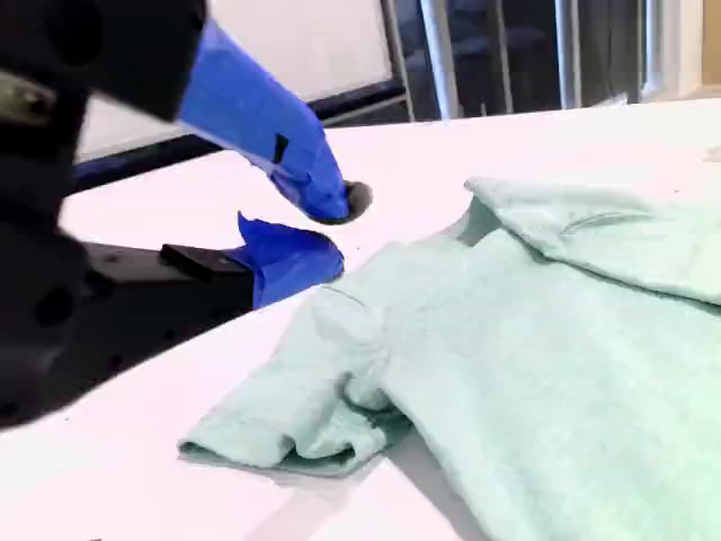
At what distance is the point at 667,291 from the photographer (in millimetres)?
165

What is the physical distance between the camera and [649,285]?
16.8 centimetres
